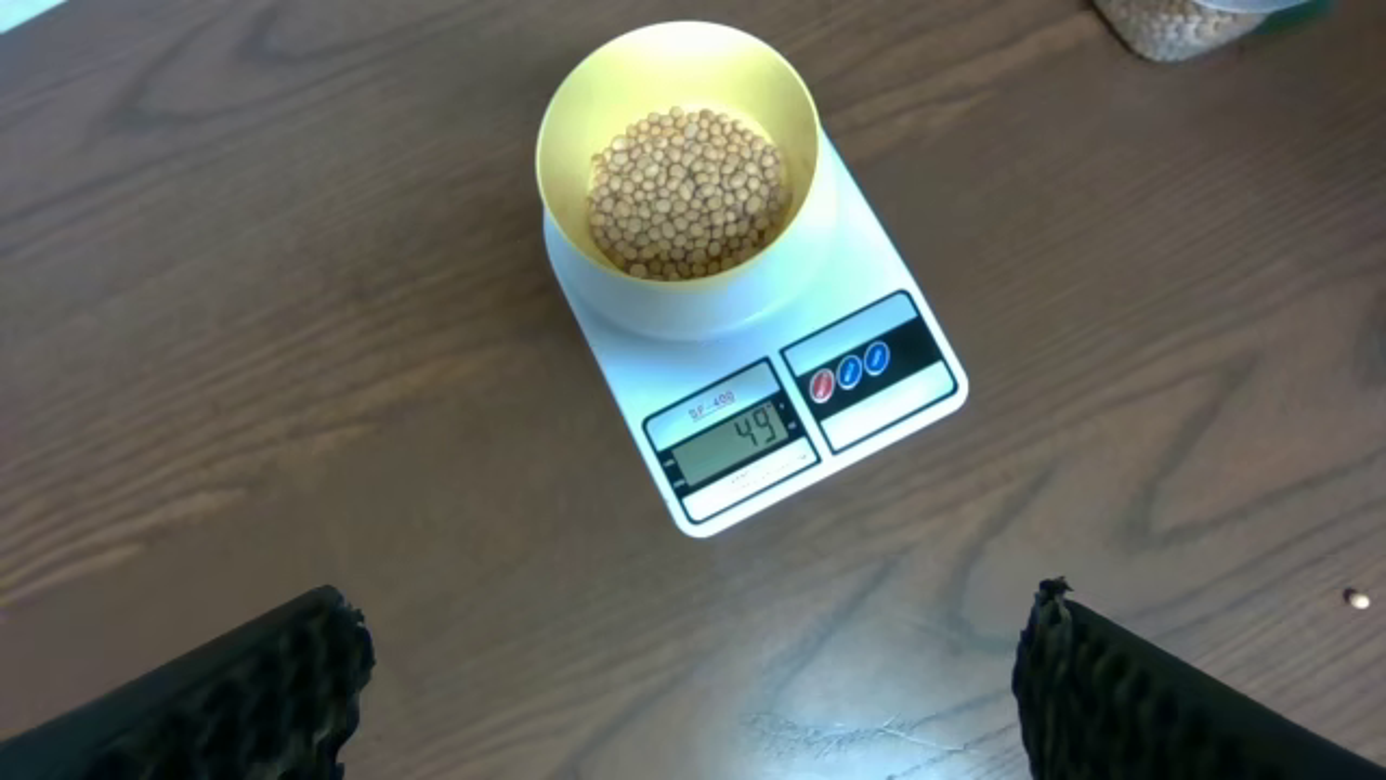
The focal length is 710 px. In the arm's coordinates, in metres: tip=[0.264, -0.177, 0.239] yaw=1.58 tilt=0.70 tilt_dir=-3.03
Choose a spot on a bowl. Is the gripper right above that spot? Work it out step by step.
Bowl: pixel (696, 66)
Where the gripper would land: (735, 583)
Error right in the picture ≈ -0.017 m
Error up in the picture ≈ 0.226 m
Picture right, in the arm's axes = (cos(yaw), sin(yaw)) = (cos(1.58), sin(1.58)) = (-0.009, 1.000)
Picture up, in the arm's axes = (-sin(yaw), cos(yaw)) = (-1.000, -0.009)
Move = error right × picture right + error up × picture up = -0.017 × (-0.009, 1.000) + 0.226 × (-1.000, -0.009) = (-0.226, -0.019) m
Goal = tip + move = (0.264, -0.177) + (-0.226, -0.019) = (0.038, -0.196) m
Distance to move = √((-0.226)² + (-0.019)²) = 0.227 m
Lined up (within 0.02 m)? 0.227 ≥ 0.02, so no
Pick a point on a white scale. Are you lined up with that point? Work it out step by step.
White scale: pixel (759, 408)
Where the gripper would land: (735, 583)
Error right in the picture ≈ 0.011 m
Error up in the picture ≈ 0.080 m
Picture right, in the arm's axes = (cos(yaw), sin(yaw)) = (cos(1.58), sin(1.58)) = (-0.009, 1.000)
Picture up, in the arm's axes = (-sin(yaw), cos(yaw)) = (-1.000, -0.009)
Move = error right × picture right + error up × picture up = 0.011 × (-0.009, 1.000) + 0.080 × (-1.000, -0.009) = (-0.080, 0.010) m
Goal = tip + move = (0.264, -0.177) + (-0.080, 0.010) = (0.184, -0.167) m
Distance to move = √((-0.080)² + 0.010²) = 0.081 m
Lined up (within 0.02 m)? 0.081 ≥ 0.02, so no
